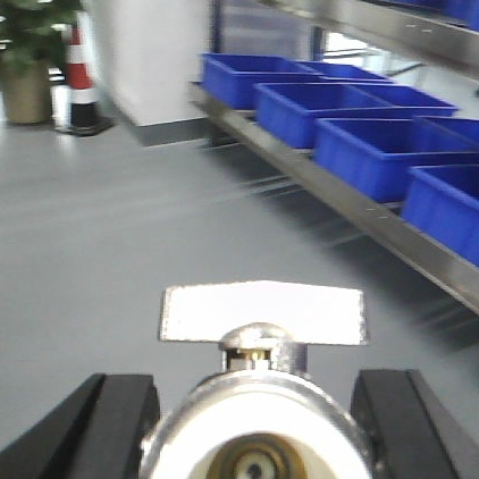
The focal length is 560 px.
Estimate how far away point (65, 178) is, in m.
2.63
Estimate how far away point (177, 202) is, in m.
2.49
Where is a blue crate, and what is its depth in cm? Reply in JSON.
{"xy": [370, 153], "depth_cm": 180.0}
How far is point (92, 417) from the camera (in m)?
0.10
